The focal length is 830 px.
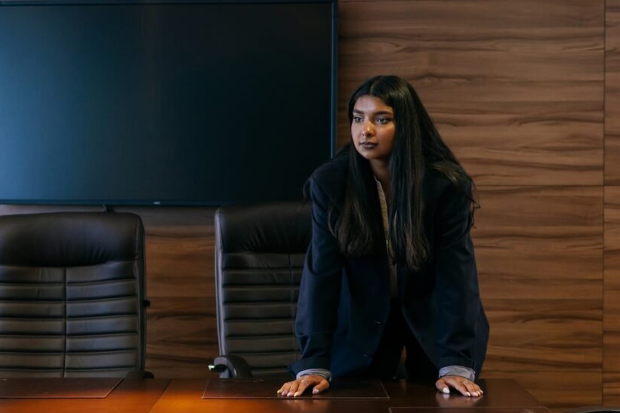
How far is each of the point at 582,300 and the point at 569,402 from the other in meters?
0.48

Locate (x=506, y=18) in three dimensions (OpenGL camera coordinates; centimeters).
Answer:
(90, 86, -384)

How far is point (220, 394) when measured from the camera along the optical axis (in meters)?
2.28

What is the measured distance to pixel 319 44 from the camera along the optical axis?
3.78 m

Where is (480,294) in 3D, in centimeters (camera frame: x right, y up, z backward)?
(80, -41, -390)

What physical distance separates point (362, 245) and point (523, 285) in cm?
173

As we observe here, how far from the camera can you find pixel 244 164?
3.79 meters

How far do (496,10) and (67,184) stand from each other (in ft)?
7.00

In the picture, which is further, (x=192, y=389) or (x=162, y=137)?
(x=162, y=137)

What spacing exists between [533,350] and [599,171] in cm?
89

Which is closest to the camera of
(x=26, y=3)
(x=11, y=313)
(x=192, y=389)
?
(x=192, y=389)

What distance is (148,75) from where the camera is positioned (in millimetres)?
3784

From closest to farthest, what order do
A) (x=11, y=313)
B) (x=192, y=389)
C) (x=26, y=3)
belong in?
(x=192, y=389)
(x=11, y=313)
(x=26, y=3)

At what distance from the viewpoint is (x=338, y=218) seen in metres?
2.46

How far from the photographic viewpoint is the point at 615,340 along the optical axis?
3908mm

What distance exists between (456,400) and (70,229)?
1720 millimetres

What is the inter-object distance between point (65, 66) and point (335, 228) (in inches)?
75.9

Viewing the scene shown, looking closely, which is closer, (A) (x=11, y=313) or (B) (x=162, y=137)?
(A) (x=11, y=313)

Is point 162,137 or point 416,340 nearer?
point 416,340

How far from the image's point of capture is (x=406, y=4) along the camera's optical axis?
12.6ft

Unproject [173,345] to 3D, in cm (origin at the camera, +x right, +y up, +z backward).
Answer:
(-65, -66, -389)

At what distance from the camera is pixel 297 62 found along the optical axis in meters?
3.79

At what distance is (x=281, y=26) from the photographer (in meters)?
3.77
